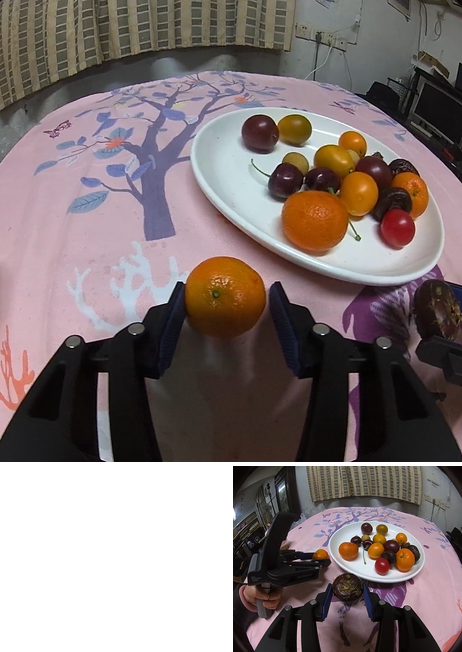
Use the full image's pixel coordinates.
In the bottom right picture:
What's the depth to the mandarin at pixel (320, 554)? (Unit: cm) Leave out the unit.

19.8

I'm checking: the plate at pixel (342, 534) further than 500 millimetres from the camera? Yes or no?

No.

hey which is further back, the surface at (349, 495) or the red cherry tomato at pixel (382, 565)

surface at (349, 495)

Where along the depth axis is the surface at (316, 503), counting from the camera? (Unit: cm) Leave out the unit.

108.6

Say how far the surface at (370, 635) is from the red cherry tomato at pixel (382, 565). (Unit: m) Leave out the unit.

0.122

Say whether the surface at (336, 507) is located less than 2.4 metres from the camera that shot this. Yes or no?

Yes.

